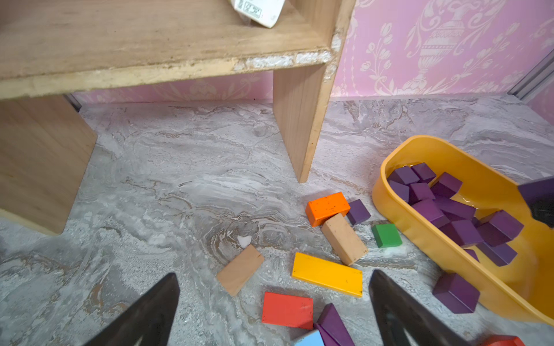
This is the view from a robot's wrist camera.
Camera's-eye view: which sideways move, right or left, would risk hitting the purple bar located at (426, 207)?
Right
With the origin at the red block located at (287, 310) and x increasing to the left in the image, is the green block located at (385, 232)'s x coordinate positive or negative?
Negative
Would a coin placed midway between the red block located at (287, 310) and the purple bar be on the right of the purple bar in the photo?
No
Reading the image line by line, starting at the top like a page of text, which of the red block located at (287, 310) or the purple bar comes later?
The red block
